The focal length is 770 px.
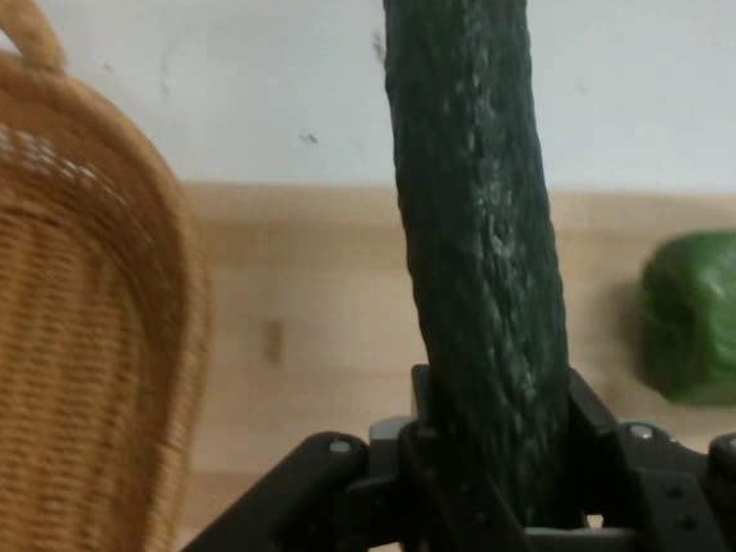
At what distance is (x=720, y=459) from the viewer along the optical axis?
137 mm

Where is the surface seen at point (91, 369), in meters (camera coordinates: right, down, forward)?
(-0.124, 0.042, 0.348)

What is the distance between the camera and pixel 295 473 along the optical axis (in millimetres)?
124

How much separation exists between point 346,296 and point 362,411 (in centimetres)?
5.3

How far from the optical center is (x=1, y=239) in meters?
0.367

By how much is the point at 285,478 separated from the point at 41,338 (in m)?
0.266

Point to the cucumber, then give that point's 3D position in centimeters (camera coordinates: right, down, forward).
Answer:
[478,258], at (2.0, -0.3, 14.0)

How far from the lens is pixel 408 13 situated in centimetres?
14.7

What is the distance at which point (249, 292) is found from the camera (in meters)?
0.356

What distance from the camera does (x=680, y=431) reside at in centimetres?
32.8

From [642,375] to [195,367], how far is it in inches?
7.42

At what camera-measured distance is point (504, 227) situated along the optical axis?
14.2 centimetres

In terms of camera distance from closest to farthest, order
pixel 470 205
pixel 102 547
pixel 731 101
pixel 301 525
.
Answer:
1. pixel 301 525
2. pixel 470 205
3. pixel 102 547
4. pixel 731 101

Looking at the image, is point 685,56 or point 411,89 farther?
point 685,56

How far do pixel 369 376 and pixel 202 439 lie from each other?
0.253 ft

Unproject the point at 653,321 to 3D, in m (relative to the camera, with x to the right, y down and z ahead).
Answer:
(0.119, 0.019, 0.323)

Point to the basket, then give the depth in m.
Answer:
(64, 348), 0.351 m

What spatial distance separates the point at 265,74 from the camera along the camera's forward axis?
392 mm

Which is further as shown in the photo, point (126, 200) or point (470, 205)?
point (126, 200)
